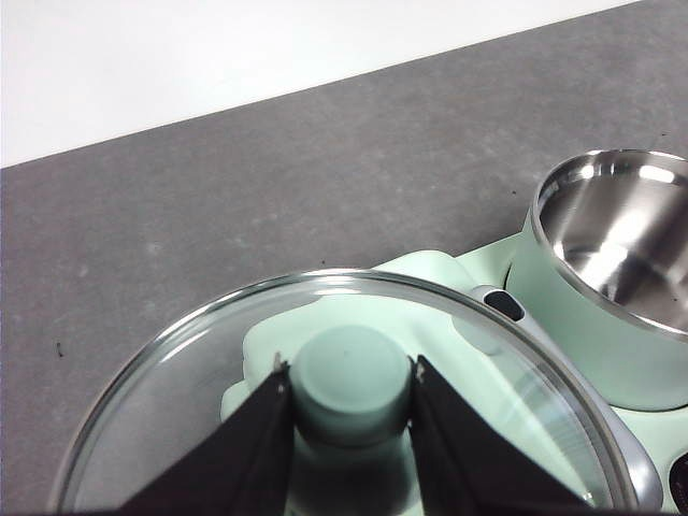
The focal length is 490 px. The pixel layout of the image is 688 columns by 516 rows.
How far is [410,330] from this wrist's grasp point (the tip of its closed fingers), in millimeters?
65

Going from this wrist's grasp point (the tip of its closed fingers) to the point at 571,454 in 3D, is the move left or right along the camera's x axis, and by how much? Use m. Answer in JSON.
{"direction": "right", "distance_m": 0.067}

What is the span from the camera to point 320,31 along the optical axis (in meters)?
0.611

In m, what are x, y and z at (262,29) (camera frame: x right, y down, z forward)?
(-0.105, -0.269, 0.575)

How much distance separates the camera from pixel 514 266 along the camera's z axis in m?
0.340

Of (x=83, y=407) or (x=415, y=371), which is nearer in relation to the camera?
(x=415, y=371)

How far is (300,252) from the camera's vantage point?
1.544 ft

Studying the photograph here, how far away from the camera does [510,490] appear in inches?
2.73

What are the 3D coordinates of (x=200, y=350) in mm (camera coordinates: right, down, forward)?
(-54, 33, 173)

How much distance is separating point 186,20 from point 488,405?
527mm

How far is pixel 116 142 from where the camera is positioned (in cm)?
58.0

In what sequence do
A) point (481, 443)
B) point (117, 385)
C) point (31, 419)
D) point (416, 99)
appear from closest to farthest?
point (481, 443), point (117, 385), point (31, 419), point (416, 99)

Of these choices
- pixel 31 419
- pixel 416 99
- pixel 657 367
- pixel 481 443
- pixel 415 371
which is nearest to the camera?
pixel 481 443

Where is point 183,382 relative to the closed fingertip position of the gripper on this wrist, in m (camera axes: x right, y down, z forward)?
(-0.059, 0.013, 0.044)

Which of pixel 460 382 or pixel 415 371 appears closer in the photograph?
pixel 415 371

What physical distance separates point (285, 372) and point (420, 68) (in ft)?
2.160

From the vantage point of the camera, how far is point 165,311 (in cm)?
42.5

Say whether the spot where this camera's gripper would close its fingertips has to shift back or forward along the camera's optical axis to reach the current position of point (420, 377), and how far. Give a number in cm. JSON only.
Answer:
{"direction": "back", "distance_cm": 1.7}

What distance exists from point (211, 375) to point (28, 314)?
0.340m

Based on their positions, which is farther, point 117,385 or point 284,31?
point 284,31

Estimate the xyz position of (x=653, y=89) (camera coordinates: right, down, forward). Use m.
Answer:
(0.400, -0.224, 0.651)

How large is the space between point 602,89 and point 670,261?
37.0cm

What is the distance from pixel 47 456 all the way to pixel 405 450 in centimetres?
33.6

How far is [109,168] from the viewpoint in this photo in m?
0.549

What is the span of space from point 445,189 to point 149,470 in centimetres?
43.4

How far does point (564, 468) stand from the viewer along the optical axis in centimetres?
15.2

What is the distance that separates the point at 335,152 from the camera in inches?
22.43
